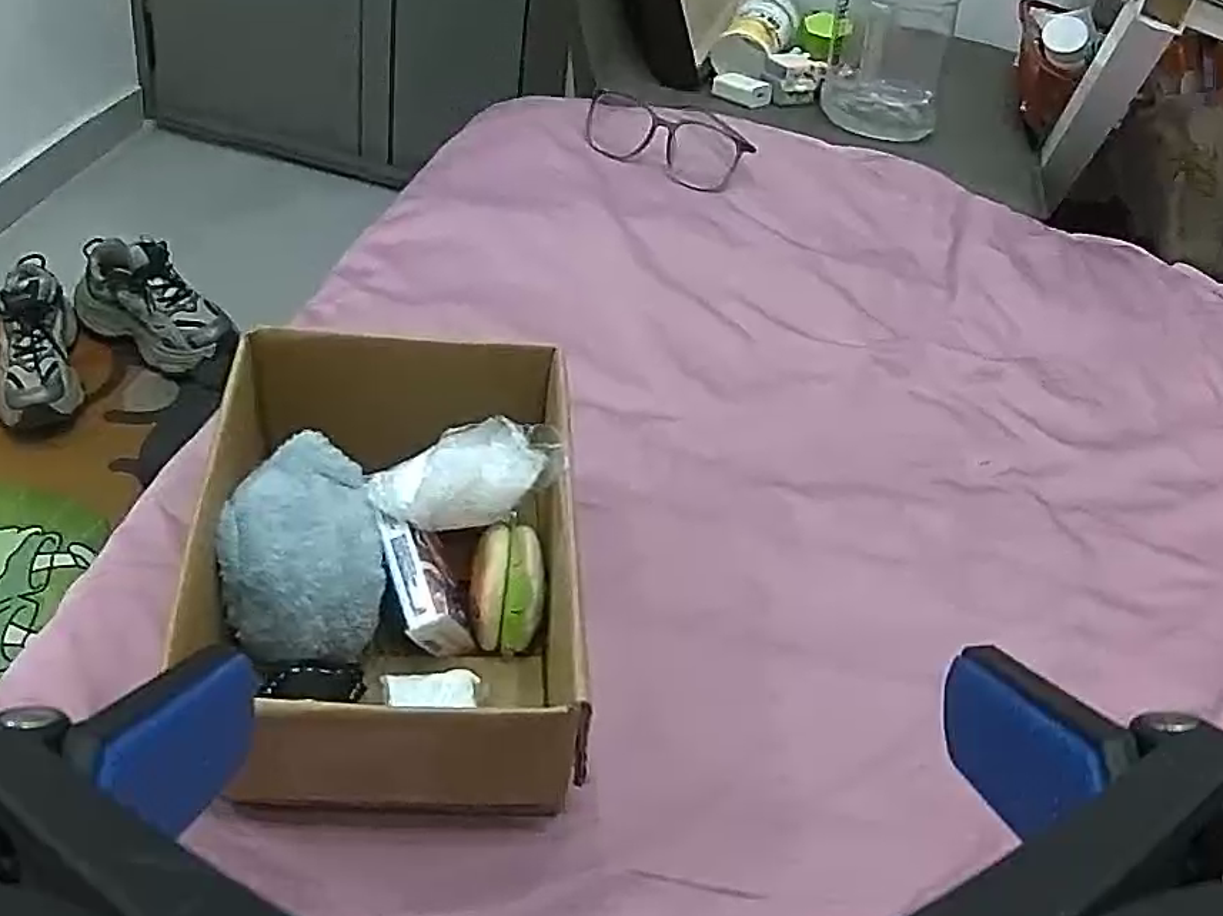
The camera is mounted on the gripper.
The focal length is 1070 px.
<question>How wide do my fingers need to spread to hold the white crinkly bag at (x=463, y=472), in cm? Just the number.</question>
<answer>4.5</answer>
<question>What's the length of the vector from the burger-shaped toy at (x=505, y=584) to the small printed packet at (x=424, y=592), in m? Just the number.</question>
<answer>0.037</answer>
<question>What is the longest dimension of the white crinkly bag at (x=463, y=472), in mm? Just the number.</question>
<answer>82</answer>
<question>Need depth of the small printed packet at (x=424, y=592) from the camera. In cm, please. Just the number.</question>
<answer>45.2</answer>
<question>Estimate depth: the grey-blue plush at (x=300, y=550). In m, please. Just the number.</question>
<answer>0.431</answer>
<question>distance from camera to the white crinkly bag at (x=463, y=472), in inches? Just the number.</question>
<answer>17.8</answer>
